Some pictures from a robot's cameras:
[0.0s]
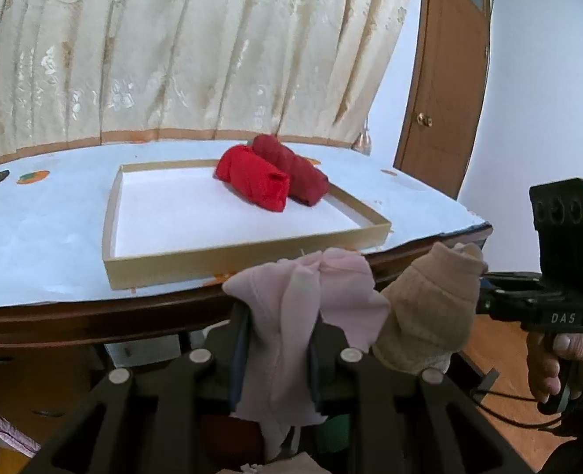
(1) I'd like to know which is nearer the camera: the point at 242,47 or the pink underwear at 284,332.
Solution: pink underwear at 284,332
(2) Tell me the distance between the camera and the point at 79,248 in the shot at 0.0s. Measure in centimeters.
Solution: 20.6
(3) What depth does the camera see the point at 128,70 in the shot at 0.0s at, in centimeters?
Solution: 46.7
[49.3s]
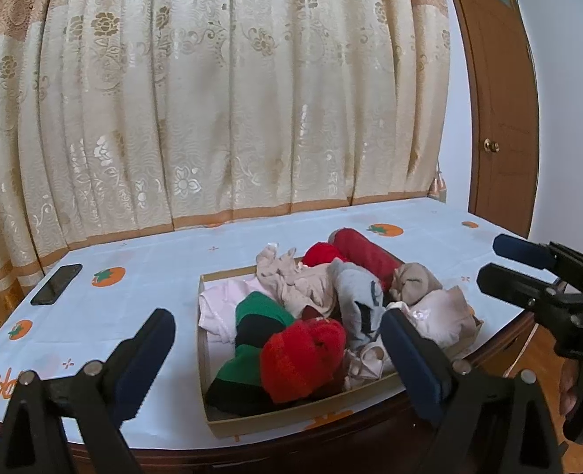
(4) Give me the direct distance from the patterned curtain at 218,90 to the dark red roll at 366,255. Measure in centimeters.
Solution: 50.7
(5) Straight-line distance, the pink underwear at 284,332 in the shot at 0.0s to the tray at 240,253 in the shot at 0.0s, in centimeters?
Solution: 13.5
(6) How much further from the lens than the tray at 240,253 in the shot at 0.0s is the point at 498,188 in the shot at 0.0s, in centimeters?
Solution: 121.2
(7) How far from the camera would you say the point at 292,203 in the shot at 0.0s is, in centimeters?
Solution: 38.8
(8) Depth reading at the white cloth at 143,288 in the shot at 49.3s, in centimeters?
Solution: 40.8
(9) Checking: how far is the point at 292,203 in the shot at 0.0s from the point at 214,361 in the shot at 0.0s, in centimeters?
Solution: 32.5
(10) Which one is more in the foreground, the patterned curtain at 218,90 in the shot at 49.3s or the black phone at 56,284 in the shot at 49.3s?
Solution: black phone
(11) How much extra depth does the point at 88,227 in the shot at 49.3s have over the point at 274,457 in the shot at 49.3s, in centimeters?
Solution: 39.1
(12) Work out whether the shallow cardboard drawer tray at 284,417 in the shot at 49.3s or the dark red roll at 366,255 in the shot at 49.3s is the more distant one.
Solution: dark red roll
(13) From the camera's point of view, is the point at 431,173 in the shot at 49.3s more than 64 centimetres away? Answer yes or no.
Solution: yes
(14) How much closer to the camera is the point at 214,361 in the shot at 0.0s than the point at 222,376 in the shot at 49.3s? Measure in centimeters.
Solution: 12.8
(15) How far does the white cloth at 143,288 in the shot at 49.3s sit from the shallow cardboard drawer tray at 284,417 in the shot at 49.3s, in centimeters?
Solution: 34.0
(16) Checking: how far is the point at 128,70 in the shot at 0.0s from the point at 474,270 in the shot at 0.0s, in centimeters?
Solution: 73.5
